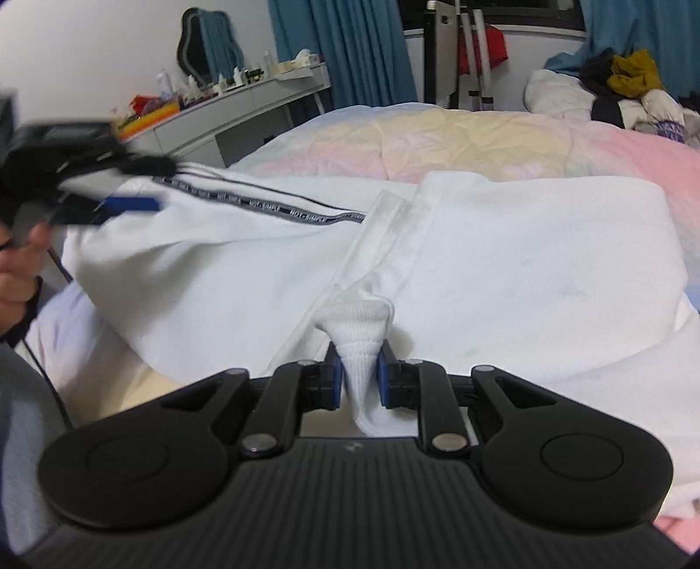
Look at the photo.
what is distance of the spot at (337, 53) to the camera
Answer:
161.0 cm.
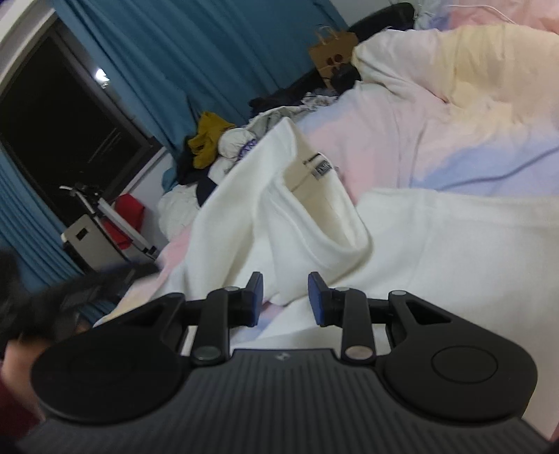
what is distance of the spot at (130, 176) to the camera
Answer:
146.1 cm.
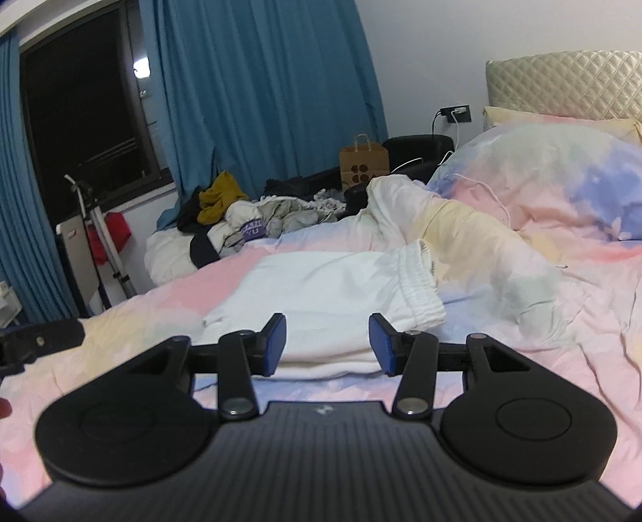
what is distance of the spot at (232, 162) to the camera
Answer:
166.6 cm.
